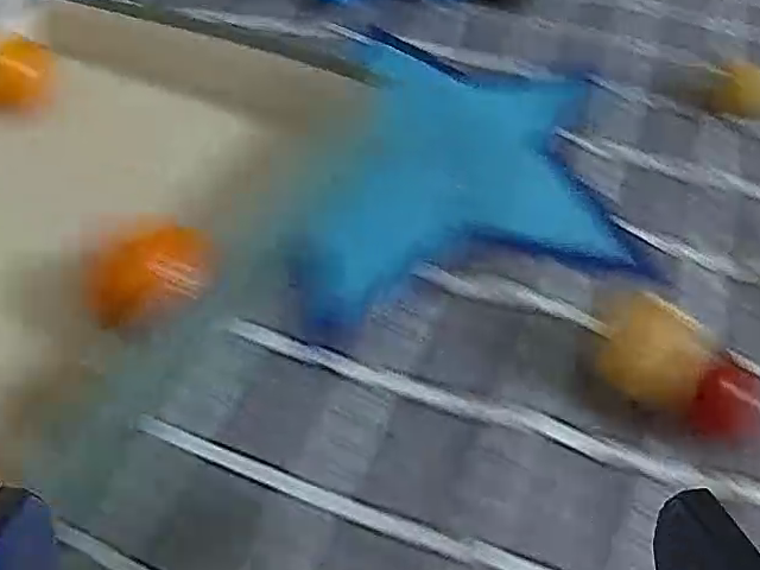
Suppose a light puff of air blows the blue star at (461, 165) slightly toward the camera's right. Do the blue star and the yellow fruit at (652, 353) end up further apart or closer together?
=> closer together
Suppose the blue star stays put and the red tomato at (732, 401) gets nudged away from it. Seen from the camera, does the red tomato at (732, 401) slide left or right?
=> right
To retreat from the yellow fruit at (652, 353), should a gripper at the image's centre head left or right in the picture?
=> left
If a finger tracing straight across the picture must touch the red tomato at (732, 401) before the orange tomato at (151, 267), does it start from the right or left?
=> right
If the gripper always grabs whichever remaining object is closest to the camera, would it grab the red tomato at (732, 401) later than the blue star?
=> no
Someone says the red tomato at (732, 401) is farther from the camera than the blue star. Are they right?
=> no
